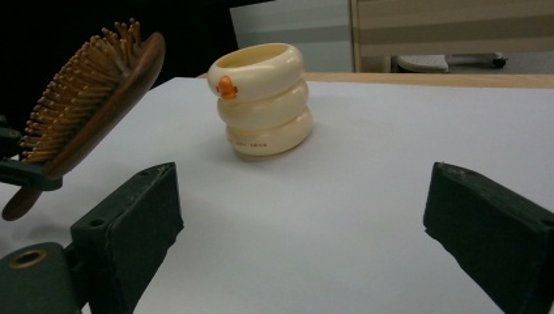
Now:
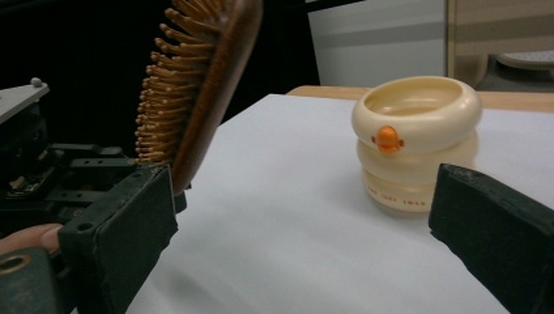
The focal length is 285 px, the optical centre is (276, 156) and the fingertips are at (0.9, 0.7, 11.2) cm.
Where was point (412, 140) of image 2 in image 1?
[244, 86]
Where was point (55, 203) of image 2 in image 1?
out of view
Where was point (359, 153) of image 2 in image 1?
[218, 109]
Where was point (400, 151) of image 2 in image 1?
[237, 97]
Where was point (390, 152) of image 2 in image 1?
[229, 99]
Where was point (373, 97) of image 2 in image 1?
[229, 60]
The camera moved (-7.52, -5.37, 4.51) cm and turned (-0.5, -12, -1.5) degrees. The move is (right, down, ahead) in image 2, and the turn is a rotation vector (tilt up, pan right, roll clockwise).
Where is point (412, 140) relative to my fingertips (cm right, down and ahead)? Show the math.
Same point in image 1: (244, 86)
Lens distortion: small
Without the rotation = (244, 86) rotated by (0.5, 12, 1.5) degrees = (306, 83)
Parallax in x = 306 - 412 = -106 px
Pixels from centre = 306 - 276 = 30 px
Depth = (focal length * move right - pixels from centre * move ahead) / parallax = (285 * (-7.52) - 30 * 4.51) / (-106) = (-2143.2 - 135.3) / (-106) = -2278.5 / (-106) = 21.5 cm
Right of the camera = (x - centre x) * depth / focal length = (412 - 276) * 21.5 / 285 = 10.3 cm
Down from the camera = (y - centre y) * depth / focal length = (140 - 156) * 21.5 / 285 = -1.2 cm
Offset = (right, down, depth) - fingertips = (10.3, -1.2, 21.5) - (0.9, 0.7, 11.2) = (9.4, -1.9, 10.3) cm
Between the fingers? no
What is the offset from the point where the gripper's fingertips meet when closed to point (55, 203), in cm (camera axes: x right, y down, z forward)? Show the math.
Same point in image 1: out of view, so can't triangulate
Estimated depth ≈ 18.6 cm
Right of the camera ≈ -14.6 cm
Down from the camera ≈ 3.1 cm
Offset = (right, down, depth) - fingertips = (-14.6, 3.1, 18.6) - (0.9, 0.7, 11.2) = (-15.5, 2.4, 7.4) cm
Between the fingers? no
